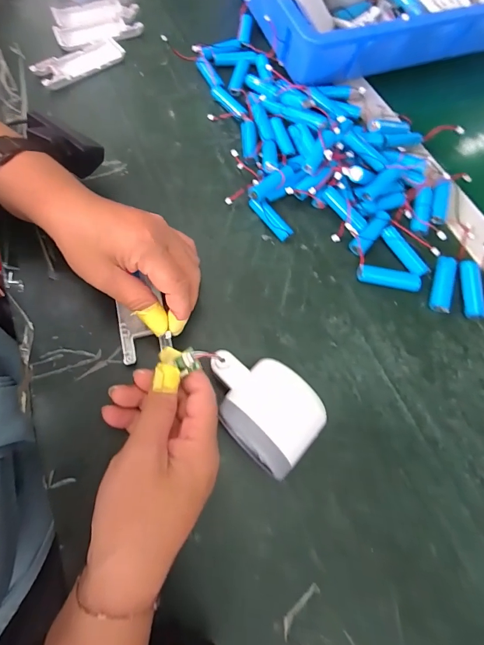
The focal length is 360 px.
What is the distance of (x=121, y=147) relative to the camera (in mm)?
347

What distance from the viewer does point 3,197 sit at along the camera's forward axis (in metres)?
0.25

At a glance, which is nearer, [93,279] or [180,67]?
[93,279]

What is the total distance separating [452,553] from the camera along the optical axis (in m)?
0.30

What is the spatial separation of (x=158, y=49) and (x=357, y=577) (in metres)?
0.54

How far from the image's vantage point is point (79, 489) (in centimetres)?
28.0

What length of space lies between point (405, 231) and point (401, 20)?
0.22 metres

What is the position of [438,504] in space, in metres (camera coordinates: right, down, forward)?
(0.134, 0.118, 0.306)

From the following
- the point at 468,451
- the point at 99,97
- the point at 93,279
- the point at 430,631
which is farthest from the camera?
the point at 99,97

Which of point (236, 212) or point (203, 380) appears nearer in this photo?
point (203, 380)

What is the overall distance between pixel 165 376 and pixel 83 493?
0.353 ft

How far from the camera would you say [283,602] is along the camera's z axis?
28.0 cm

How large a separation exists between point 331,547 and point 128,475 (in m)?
0.15

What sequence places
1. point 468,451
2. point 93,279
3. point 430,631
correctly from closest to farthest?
point 93,279 < point 430,631 < point 468,451

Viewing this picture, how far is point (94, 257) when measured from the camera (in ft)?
0.79

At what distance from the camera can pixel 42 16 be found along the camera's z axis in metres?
0.37

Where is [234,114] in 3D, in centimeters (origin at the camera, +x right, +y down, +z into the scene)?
(-1.0, -23.5, 36.2)

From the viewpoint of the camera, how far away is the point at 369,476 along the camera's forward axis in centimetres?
30.4

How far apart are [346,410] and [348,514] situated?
67 millimetres

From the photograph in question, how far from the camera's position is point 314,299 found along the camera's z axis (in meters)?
0.34

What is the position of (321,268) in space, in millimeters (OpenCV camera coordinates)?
(71, -58, 344)

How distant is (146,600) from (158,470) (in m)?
0.06

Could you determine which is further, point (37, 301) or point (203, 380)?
point (37, 301)
